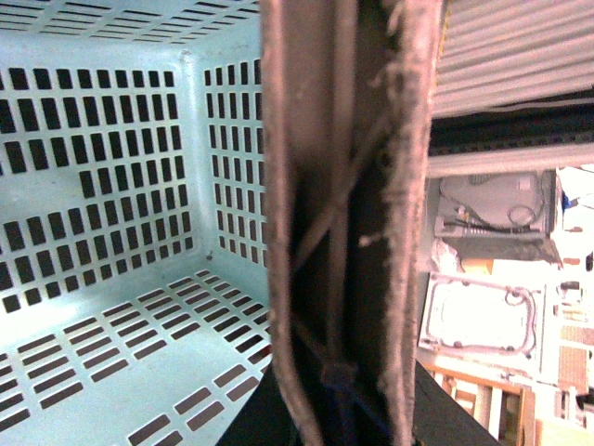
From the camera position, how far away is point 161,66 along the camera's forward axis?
0.988 ft

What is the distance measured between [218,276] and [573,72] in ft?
2.43

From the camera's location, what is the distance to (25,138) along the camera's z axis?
0.25m

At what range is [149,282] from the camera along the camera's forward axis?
0.34 metres

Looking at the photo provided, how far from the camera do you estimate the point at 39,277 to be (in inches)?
10.94

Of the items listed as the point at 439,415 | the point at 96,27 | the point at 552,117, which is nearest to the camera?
the point at 439,415

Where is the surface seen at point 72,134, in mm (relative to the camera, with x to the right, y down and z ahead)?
(-164, -68, 270)

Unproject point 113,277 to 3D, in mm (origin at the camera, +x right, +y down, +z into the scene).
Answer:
(-158, 43, 318)

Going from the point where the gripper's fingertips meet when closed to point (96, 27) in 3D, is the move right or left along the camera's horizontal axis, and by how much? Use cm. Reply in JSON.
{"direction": "left", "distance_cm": 13.4}

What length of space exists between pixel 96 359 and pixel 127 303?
66mm

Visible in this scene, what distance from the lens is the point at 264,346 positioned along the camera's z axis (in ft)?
0.94

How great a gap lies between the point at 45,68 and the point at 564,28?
0.80 m

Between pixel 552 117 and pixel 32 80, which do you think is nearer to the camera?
pixel 32 80

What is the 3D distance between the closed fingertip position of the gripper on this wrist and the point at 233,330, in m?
0.22

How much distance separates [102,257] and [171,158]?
0.337 feet

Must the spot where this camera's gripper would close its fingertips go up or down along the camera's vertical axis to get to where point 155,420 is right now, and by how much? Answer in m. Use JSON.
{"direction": "down", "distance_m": 0.098}

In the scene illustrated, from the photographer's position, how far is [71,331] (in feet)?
0.97

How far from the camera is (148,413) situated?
0.759 feet

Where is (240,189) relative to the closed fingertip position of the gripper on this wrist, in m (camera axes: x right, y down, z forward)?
(-0.057, -0.054, 0.222)

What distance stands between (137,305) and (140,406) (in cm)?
10.9

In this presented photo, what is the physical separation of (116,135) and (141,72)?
2.12 inches

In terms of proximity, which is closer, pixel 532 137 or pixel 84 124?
pixel 84 124

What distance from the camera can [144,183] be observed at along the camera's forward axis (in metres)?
0.32

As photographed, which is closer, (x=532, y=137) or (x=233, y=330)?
(x=233, y=330)

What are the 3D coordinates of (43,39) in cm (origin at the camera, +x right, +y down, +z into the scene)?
(-16.4, -12.1, 23.8)

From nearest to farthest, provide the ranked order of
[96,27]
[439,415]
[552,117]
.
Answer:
[439,415] < [96,27] < [552,117]

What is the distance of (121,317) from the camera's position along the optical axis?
0.31m
